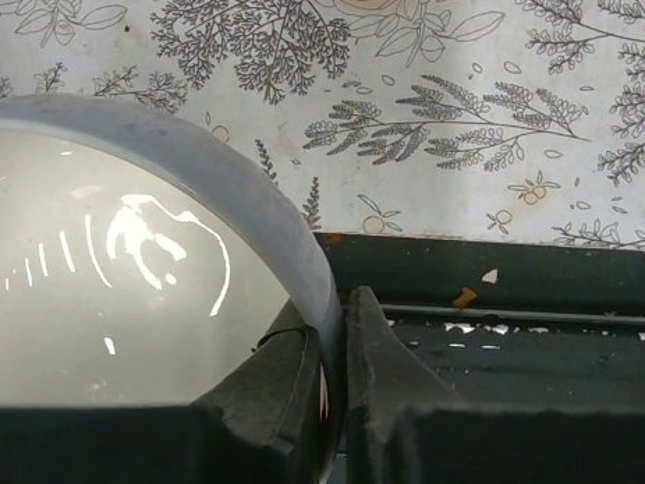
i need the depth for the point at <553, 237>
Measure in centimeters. It's roughly 23.7 cm from the lens.
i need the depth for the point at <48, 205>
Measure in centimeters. It's roughly 15.4 cm from the lens.
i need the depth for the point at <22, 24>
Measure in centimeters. It's roughly 25.2 cm from the lens.
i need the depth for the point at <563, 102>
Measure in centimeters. It's roughly 22.7 cm from the lens.
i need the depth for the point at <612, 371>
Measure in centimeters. It's roughly 24.2 cm from the lens.
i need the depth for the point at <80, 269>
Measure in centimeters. It's roughly 16.4 cm from the lens.
